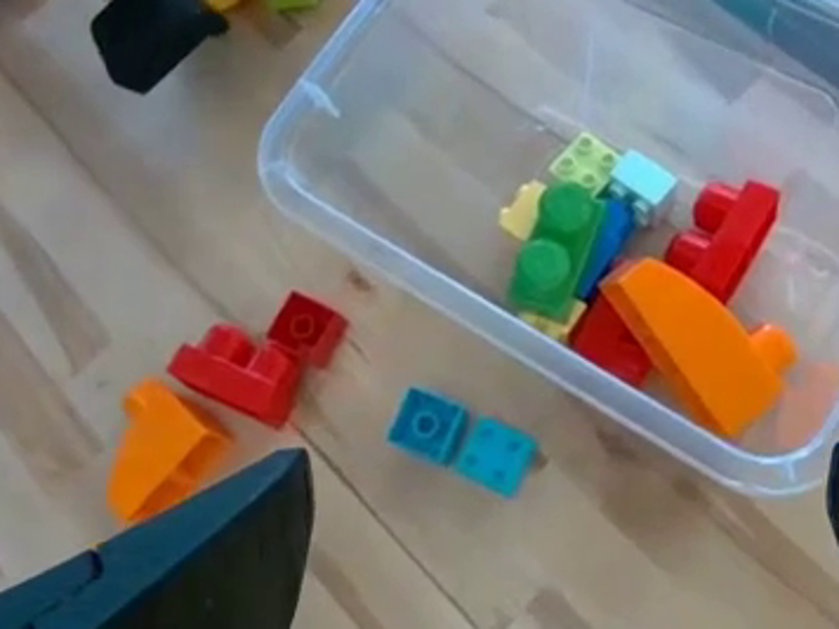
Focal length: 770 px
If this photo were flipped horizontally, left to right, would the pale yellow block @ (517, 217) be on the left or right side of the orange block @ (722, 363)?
Right

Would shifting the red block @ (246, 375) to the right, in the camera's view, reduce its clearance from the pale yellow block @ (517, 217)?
Yes

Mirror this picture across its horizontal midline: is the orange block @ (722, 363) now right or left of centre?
Right

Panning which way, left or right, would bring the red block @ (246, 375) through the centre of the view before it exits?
Left

